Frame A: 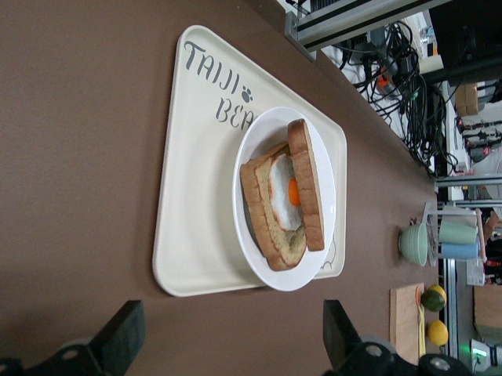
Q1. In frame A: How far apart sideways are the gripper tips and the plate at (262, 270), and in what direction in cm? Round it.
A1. right 2

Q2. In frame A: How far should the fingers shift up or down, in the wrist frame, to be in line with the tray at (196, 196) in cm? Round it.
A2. up 5

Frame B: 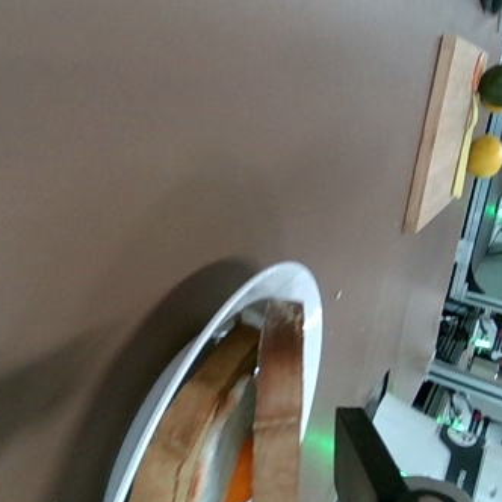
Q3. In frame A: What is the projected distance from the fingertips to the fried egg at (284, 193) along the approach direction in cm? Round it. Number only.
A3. 19

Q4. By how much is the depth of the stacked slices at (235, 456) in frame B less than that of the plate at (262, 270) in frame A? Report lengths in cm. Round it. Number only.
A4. 7

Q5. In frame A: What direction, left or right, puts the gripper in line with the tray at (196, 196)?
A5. left

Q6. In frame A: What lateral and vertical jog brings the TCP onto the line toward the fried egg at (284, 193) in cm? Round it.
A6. right 5 / up 4

